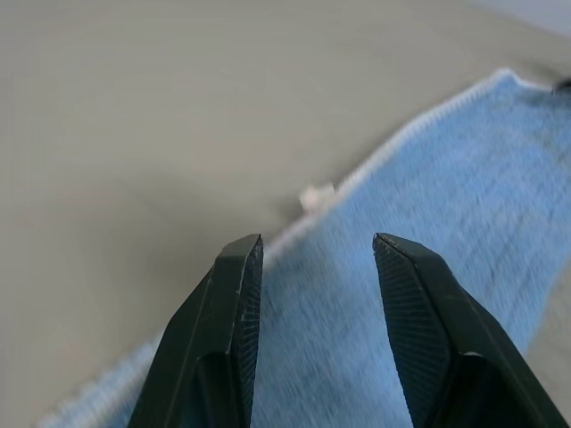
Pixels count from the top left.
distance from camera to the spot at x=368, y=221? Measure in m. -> Roughly 0.166 m from the viewpoint.
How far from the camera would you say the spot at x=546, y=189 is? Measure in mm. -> About 198 mm.
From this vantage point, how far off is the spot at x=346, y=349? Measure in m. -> Somewhere near 0.124 m.
